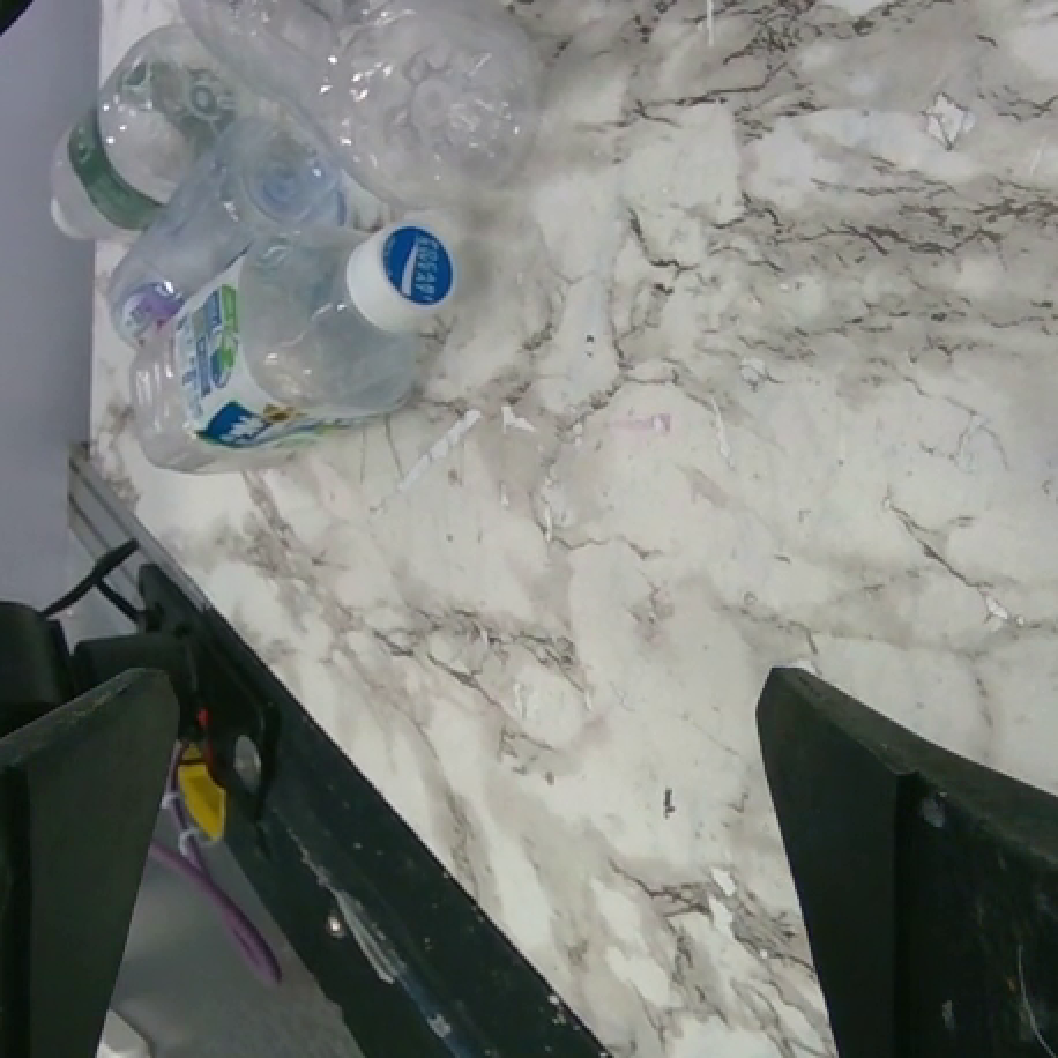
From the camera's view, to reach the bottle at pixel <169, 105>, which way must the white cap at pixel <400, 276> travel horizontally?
Left.
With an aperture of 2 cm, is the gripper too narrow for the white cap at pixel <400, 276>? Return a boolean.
True
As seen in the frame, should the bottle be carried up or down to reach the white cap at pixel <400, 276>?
Down.
